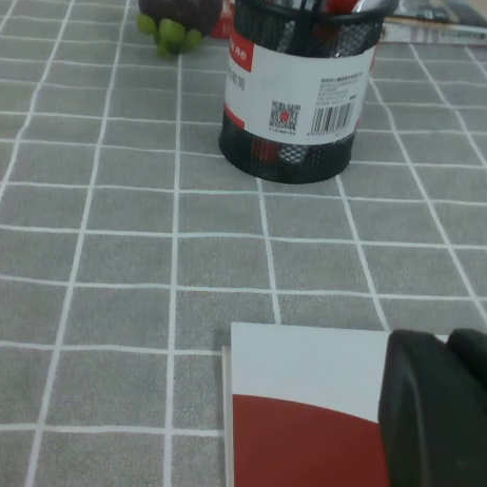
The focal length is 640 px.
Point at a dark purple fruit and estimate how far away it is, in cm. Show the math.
Pixel: (179, 2)
Endpoints: (139, 8), (220, 8)
Apparent span = 220 - 139 = 81 px
Physical span ≈ 6.2 cm
Depth = focal length * physical span / apparent span = 640 * 6.2 / 81 = 49.0 cm
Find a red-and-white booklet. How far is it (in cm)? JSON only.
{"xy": [305, 404], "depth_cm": 25.2}
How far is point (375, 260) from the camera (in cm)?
32.5
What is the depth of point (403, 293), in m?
0.309
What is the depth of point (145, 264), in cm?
31.5
